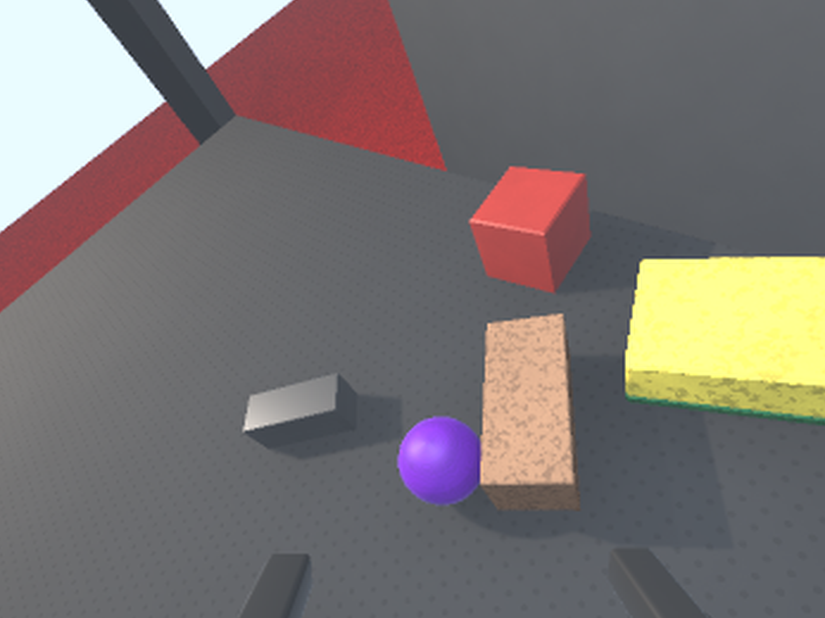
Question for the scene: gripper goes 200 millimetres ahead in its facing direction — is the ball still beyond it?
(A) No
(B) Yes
(A) No

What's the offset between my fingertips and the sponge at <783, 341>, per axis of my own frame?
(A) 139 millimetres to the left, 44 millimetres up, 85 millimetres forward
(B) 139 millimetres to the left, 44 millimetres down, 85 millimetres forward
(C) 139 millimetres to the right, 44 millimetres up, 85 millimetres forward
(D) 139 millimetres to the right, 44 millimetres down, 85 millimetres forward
(C) 139 millimetres to the right, 44 millimetres up, 85 millimetres forward

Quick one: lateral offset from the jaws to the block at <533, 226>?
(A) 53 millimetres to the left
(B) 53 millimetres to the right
(B) 53 millimetres to the right

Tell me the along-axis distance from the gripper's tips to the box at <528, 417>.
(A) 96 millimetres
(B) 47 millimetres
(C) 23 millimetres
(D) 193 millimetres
(A) 96 millimetres

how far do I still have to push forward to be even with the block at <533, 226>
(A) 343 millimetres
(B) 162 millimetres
(B) 162 millimetres

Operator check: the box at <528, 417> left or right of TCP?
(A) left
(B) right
(B) right

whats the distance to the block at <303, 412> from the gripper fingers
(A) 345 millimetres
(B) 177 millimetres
(B) 177 millimetres

